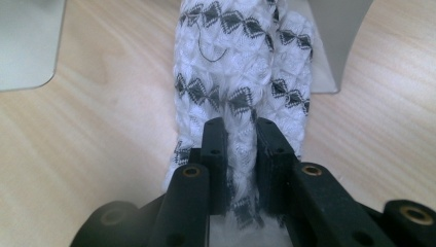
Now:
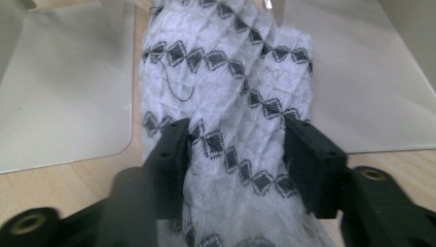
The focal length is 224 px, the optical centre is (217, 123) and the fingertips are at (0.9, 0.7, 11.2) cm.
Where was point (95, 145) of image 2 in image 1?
[17, 77]
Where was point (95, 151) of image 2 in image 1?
[16, 83]
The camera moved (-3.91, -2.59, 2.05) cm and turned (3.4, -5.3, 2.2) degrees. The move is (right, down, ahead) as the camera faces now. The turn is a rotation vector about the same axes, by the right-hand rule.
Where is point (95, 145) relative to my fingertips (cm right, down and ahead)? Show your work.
Same point in image 1: (17, 77)
Lens distortion: small
Without the rotation = (17, 77) rotated by (-3.4, 5.3, -2.2) degrees = (52, 100)
Parallax in y = 100 − 145 = -45 px
Pixels from centre = 100 − 123 = -23 px
Depth = (focal length × move down − pixels from centre × move ahead) ÷ parallax = (224 × (-2.59) − (-23) × 2.05) ÷ (-45) = (-580.16 − (-47.15)) ÷ (-45) = -533.01 ÷ (-45) = 11.8 cm
Right of the camera = (x − centre x) × depth ÷ focal length = (95 − 217) × 11.8 ÷ 224 = -6.4 cm
Down from the camera = (y − centre y) × depth ÷ focal length = (145 − 123) × 11.8 ÷ 224 = 1.2 cm
Offset = (right, down, depth) − fingertips = (-6.4, 1.2, 11.8) − (0.9, 0.7, 11.2) = (-7.3, 0.5, 0.6) cm
Would closing now pinch that exact spot? no
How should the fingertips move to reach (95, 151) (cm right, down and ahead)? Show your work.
Same point in image 1: (16, 83)
Lens distortion: small
Without the rotation = (16, 83) rotated by (-3.4, 5.3, -2.2) degrees = (51, 106)
Parallax in y = 106 − 151 = -45 px
Pixels from centre = 106 − 123 = -17 px
Depth = (focal length × move down − pixels from centre × move ahead) ÷ parallax = (224 × (-2.59) − (-17) × 2.05) ÷ (-45) = (-580.16 − (-34.85)) ÷ (-45) = -545.31 ÷ (-45) = 12.1 cm
Right of the camera = (x − centre x) × depth ÷ focal length = (95 − 217) × 12.1 ÷ 224 = -6.6 cm
Down from the camera = (y − centre y) × depth ÷ focal length = (151 − 123) × 12.1 ÷ 224 = 1.5 cm
Offset = (right, down, depth) − fingertips = (-6.6, 1.5, 12.1) − (0.9, 0.7, 11.2) = (-7.5, 0.8, 0.9) cm
Would closing now pinch that exact spot? no
